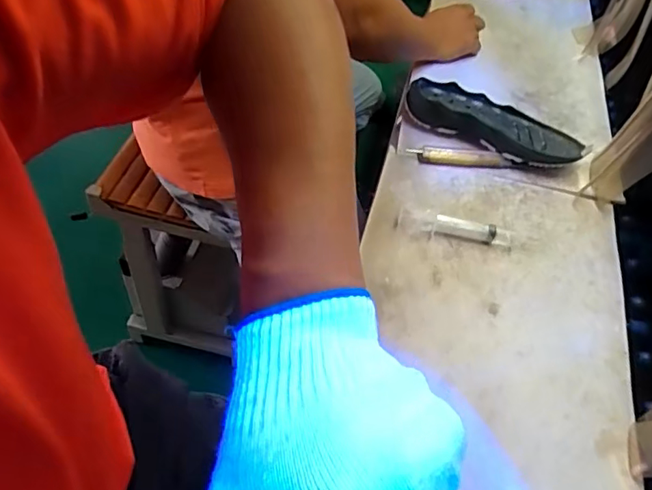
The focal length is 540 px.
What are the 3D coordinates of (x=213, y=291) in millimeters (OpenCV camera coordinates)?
(-260, 108, 1240)

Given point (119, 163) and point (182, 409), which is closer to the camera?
point (182, 409)

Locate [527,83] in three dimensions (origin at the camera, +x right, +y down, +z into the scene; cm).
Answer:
(32.2, -25.8, 85.6)

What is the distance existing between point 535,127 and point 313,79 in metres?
0.583

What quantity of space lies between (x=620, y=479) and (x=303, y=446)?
1.301ft

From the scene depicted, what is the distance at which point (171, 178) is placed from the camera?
0.857 meters

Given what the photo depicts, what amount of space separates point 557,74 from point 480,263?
1.476ft

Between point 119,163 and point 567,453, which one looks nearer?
point 567,453

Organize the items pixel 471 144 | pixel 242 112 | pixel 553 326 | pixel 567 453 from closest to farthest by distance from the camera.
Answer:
pixel 242 112 < pixel 567 453 < pixel 553 326 < pixel 471 144

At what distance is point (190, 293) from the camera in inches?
48.98

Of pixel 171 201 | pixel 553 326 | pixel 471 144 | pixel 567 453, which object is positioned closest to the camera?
pixel 567 453

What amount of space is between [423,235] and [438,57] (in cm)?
40.2

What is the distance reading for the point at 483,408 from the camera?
504 millimetres

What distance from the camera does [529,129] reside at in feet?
2.495

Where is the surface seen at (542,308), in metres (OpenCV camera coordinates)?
(0.235, 0.069, 0.584)

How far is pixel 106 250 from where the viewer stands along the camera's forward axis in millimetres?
1028

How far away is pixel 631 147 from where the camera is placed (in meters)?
0.662

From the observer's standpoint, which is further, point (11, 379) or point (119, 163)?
point (119, 163)

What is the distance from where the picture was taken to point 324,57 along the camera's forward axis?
11.03 inches

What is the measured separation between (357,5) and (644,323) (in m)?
0.503

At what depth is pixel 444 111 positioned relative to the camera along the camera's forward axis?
76.2cm

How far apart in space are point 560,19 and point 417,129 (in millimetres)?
486

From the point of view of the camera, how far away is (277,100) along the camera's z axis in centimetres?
27.2
